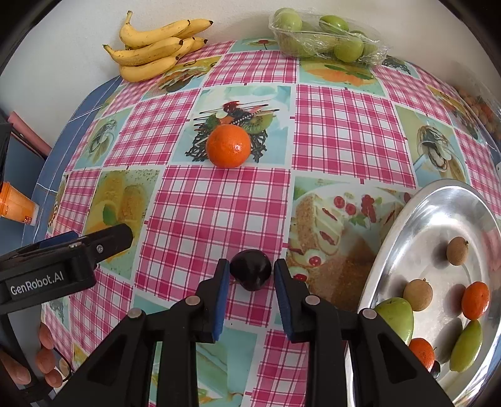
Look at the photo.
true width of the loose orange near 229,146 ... 3.6cm
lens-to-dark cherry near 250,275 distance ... 11.5cm
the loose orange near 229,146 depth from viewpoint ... 13.7cm
